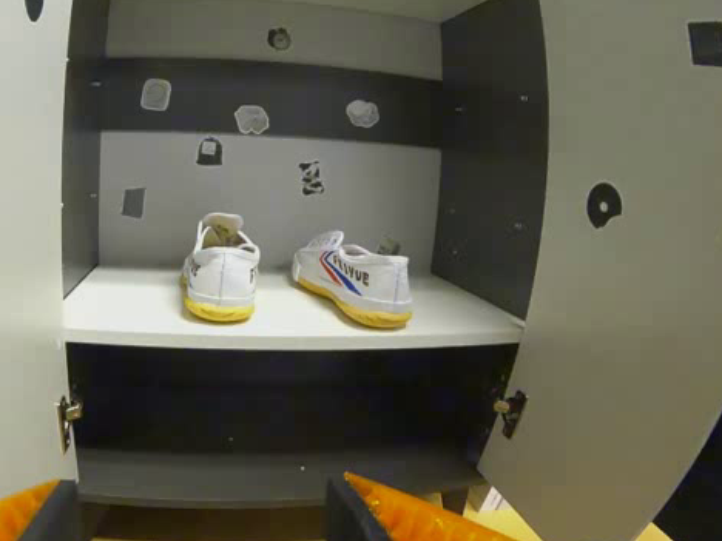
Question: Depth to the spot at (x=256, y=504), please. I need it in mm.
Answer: 429 mm from the camera.

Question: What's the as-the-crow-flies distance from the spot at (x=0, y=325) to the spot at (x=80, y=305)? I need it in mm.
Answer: Approximately 188 mm.

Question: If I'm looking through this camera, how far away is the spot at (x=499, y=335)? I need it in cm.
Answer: 48.1 cm from the camera.

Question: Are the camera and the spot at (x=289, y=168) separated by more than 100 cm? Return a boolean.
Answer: False

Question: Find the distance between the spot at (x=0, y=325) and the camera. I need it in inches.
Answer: Close to 9.2 in.

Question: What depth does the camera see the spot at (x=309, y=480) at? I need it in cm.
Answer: It's 47.6 cm away.

